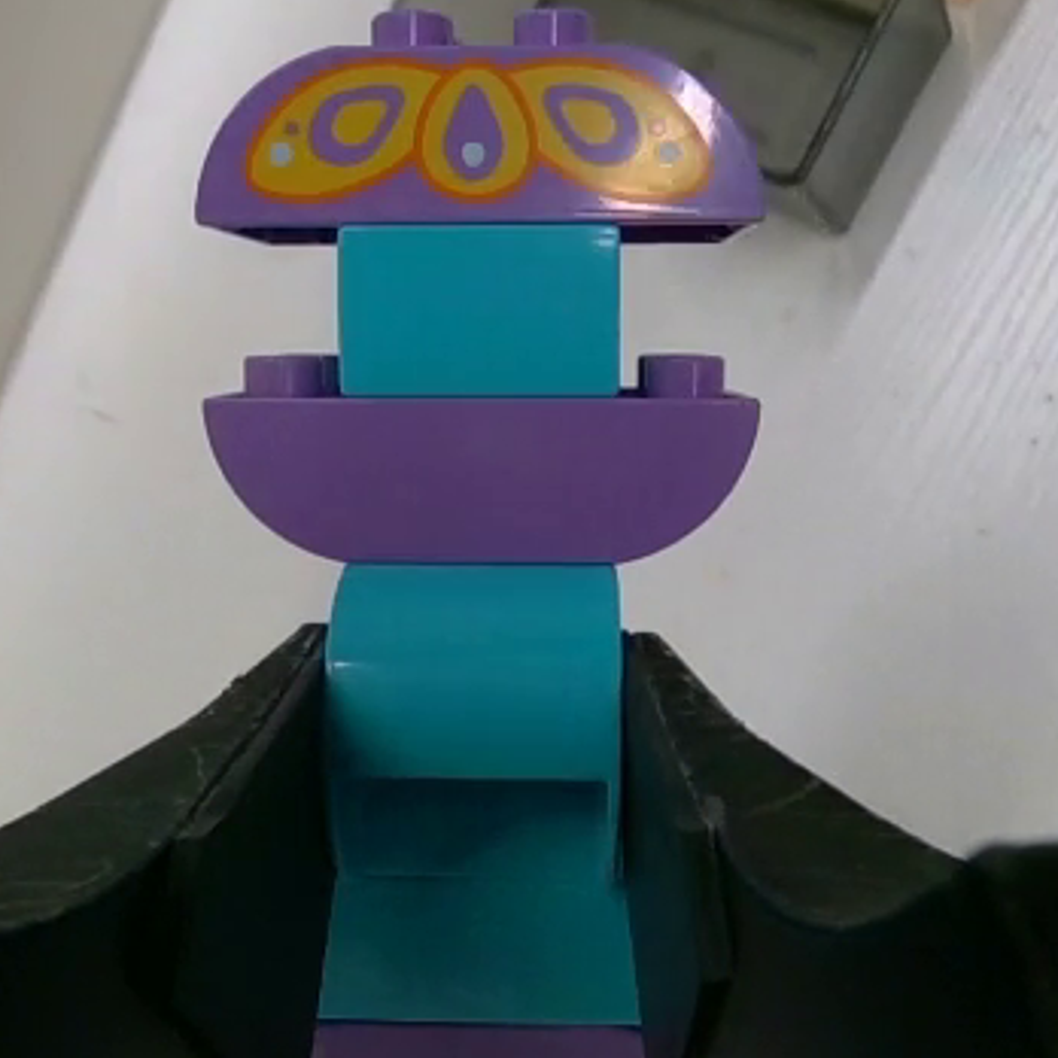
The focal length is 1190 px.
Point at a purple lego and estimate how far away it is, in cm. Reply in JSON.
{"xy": [414, 126], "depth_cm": 13.1}
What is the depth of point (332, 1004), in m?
0.14
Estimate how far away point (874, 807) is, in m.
0.36
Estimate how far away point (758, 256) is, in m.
0.39
